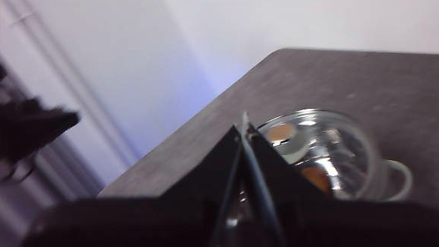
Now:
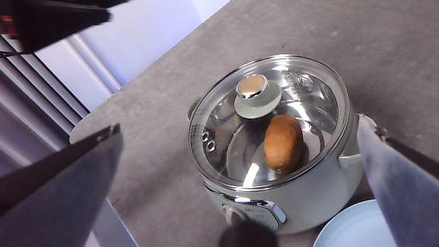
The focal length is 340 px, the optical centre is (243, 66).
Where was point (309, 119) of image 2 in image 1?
[338, 174]
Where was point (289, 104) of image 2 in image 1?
[317, 161]
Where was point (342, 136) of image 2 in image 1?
[377, 181]
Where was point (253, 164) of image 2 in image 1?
hidden
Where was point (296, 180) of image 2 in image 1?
hidden
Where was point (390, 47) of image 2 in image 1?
[408, 106]
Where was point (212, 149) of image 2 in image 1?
hidden
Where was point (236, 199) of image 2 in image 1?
out of view
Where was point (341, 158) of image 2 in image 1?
hidden
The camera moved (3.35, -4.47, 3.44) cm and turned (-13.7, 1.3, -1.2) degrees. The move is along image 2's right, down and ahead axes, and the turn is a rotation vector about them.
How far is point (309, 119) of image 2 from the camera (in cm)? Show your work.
In image 1: (338, 174)
Lens distortion: small
With the camera's turn undone = (338, 174) rotated by (13.7, -1.3, 1.2) degrees = (324, 91)
Shift in y = 91 - 119 = -28 px
Pixels from centre = 91 - 66 = 25 px
Depth = (focal length × move down - pixels from centre × move ahead) / shift = (340 × (-4.47) - 25 × 3.44) / (-28) = (-1519.8 - 86) / (-28) = -1605.8 / (-28) = 57.4 cm
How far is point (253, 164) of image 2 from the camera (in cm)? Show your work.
In image 1: hidden, so can't triangulate
Estimated depth ≈ 57.3 cm
